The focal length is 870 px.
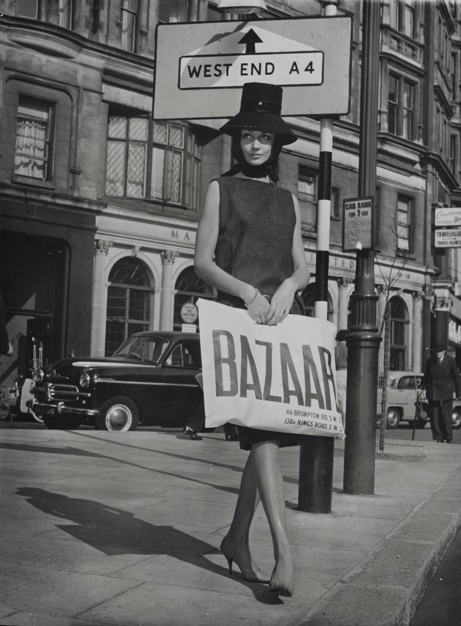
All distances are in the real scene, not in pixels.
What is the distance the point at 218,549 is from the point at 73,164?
19.9 metres

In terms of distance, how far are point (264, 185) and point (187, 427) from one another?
8667 millimetres

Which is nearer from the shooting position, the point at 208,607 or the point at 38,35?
the point at 208,607

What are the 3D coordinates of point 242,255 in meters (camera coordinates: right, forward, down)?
(0.05, 3.75, -0.25)

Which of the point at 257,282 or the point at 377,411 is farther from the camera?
the point at 377,411

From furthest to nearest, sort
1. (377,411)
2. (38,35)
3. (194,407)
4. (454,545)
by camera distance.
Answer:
(38,35)
(194,407)
(377,411)
(454,545)

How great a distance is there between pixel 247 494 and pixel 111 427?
34.9 feet

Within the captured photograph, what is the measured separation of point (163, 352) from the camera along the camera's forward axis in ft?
49.8

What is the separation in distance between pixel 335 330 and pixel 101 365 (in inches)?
416

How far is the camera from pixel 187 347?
15.5 meters

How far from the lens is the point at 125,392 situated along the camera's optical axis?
47.2 feet

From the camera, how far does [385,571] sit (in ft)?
13.4

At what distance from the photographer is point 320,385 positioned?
12.2 ft

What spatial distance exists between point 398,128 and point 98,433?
83.9 ft

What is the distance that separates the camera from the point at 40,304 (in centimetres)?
2297

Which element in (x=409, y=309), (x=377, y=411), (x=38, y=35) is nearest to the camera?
(x=377, y=411)

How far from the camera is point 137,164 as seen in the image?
25094mm

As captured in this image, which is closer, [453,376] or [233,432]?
[233,432]

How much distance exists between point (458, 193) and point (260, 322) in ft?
135

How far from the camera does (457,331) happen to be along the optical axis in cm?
4103

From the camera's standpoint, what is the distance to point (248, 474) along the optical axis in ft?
12.4

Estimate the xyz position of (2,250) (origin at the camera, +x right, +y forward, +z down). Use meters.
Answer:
(-5.77, 22.02, -1.59)

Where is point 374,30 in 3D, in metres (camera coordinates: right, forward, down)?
(1.18, 7.11, -2.32)
